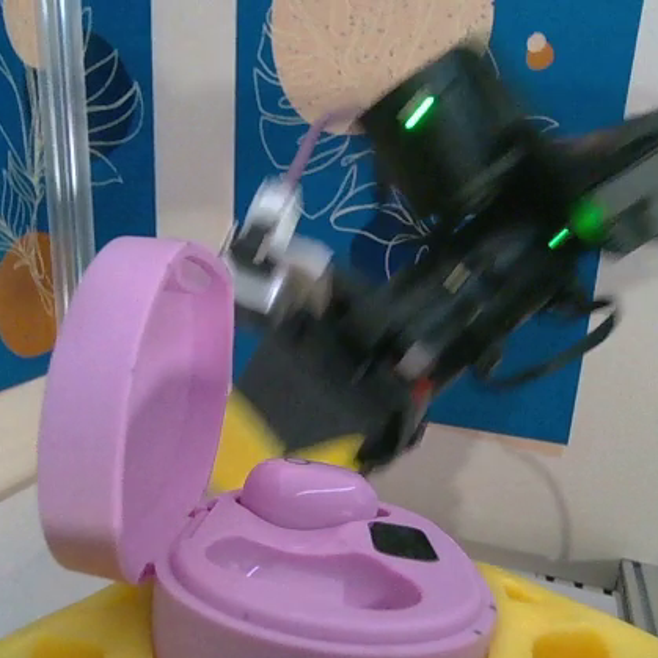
If the lid and the lilac earbud at (x=291, y=493) swapped places, on which side of the lid would the lilac earbud at (x=291, y=493) then be in the image, right or left? left
If this image were projected onto a thin screen and watched from in front of the screen, would the lid appear to the left or right of the lilac earbud at (x=291, y=493)? left
